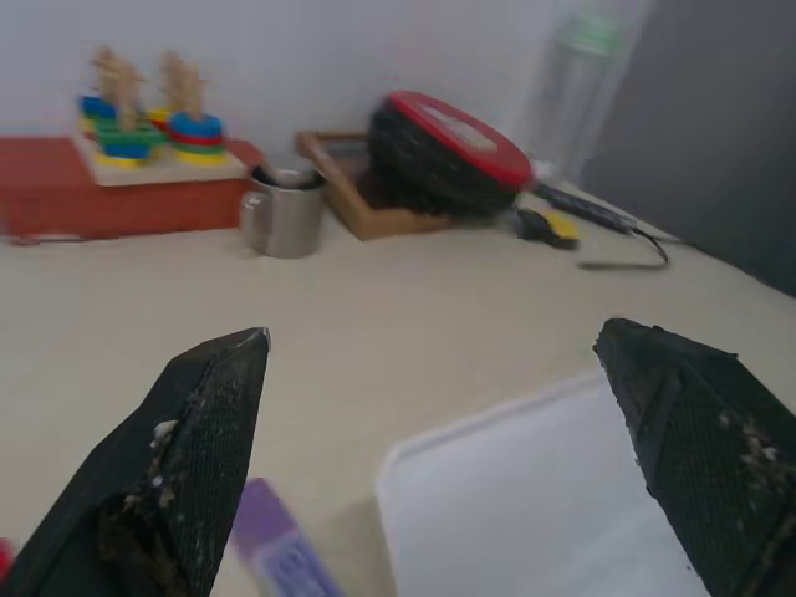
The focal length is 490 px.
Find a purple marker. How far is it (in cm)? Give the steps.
Location: (280, 547)
Endpoints: (249, 568), (302, 534)
Size in pixels = √((302 − 249)² + (568 − 534)²) = 63 px
Real size ≈ 2.7 cm
Distance from the camera = focal length × real size ÷ size in pixels = 490 × 2.7 ÷ 63 = 21.0 cm
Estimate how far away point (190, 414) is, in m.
0.07
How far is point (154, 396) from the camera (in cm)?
7.0
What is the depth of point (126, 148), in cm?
42.7
